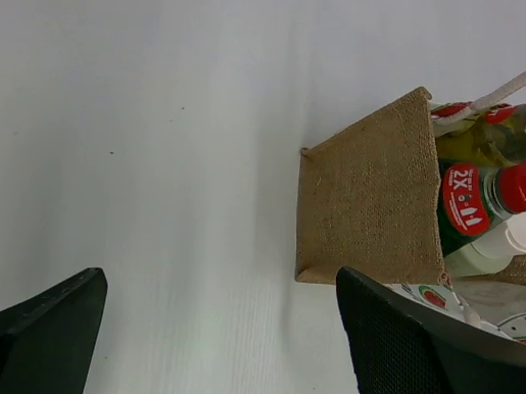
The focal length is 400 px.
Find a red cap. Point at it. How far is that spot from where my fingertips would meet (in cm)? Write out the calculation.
Where the fingertips would meet: pixel (217, 277), depth ≈ 14.9 cm
Red cap: pixel (517, 184), depth ≈ 24.3 cm
Ahead = object depth − fingertip depth = 24.3 − 14.9 = 9.4 cm
Right of the fingertips ≈ 18.6 cm
Down from the fingertips ≈ -4.5 cm
Total distance = √(ahead² + right² + down²) = √(9.4² + 18.6² + (-4.5)²) = 21.3 cm
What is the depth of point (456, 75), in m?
0.50
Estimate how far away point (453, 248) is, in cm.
28.6
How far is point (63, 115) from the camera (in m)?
0.35
